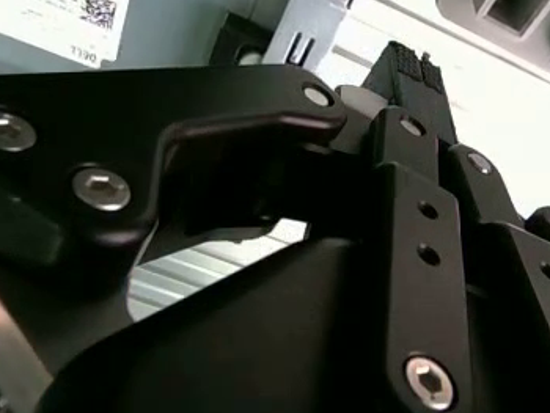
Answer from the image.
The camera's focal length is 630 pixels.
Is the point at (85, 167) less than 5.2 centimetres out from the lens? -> no
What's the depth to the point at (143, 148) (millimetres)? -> 87 millimetres from the camera.
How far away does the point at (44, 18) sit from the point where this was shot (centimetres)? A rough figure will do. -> 20 centimetres, roughly.
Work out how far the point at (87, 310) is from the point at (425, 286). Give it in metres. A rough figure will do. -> Approximately 0.04 metres.
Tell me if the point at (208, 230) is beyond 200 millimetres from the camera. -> no
